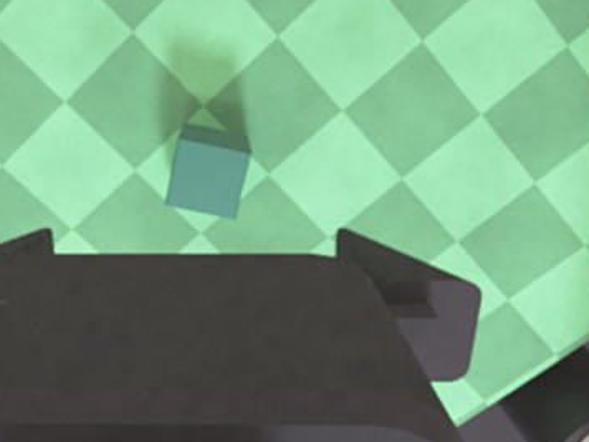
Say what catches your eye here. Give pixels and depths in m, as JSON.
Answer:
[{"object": "block", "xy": [209, 171], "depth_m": 0.252}]

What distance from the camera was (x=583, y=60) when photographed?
0.991 ft

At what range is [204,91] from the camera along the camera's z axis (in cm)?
27.3

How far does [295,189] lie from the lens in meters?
0.31

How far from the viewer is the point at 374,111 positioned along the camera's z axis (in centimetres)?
29.5
